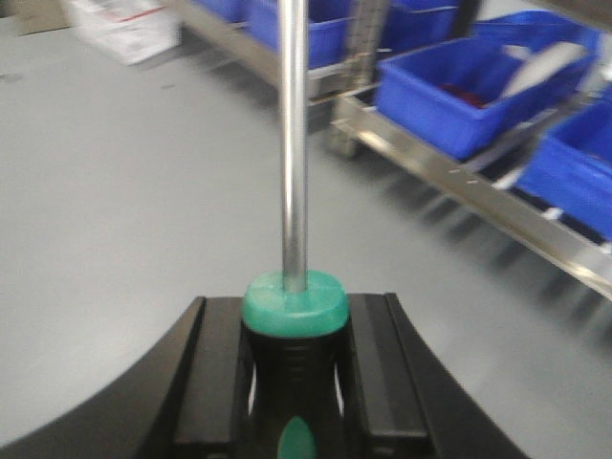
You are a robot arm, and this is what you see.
Input: What's the distance to the surface at column 333, row 184 from the camera position? Give it in feet. Tell me briefly.
Output: Roughly 6 ft from the viewpoint.
Input: Give me the depth of the surface at column 528, row 113. Give it in feet. Tell me briefly.
Output: The depth is 5 ft.
Input: Please verify whether the lens is less than 0.2 ft from the surface at column 398, row 309.
Output: No
